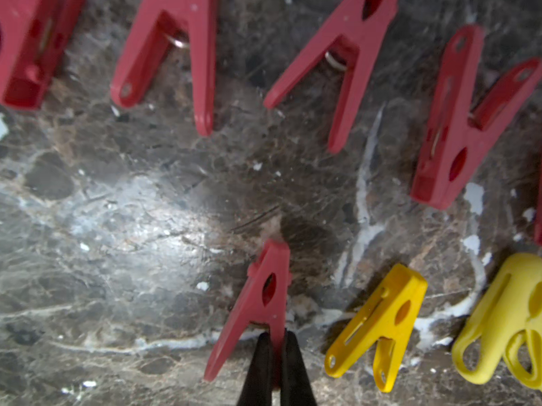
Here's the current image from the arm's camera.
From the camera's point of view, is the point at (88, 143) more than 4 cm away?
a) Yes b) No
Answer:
a
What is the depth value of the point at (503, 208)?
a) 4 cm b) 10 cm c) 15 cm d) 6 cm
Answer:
b
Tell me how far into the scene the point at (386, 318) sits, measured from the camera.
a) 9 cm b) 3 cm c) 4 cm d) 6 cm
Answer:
a
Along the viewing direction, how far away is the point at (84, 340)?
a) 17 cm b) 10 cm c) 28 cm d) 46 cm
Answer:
b
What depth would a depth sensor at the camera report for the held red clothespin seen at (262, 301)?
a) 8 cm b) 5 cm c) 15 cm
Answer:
a
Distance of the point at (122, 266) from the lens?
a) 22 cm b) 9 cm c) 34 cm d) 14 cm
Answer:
b
